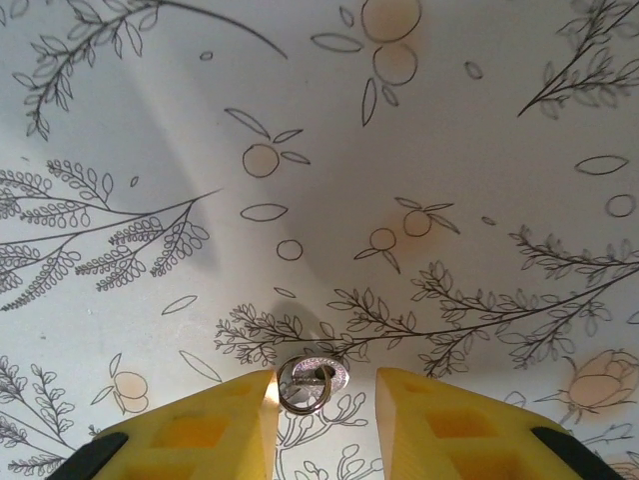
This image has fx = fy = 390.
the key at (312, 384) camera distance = 4.1 inches.
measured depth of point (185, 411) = 2.8 inches.
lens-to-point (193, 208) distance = 3.8 inches.
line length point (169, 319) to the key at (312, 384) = 1.6 inches.
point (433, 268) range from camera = 3.8 inches.
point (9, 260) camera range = 4.0 inches.
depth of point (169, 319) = 4.1 inches.
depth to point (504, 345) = 4.0 inches.
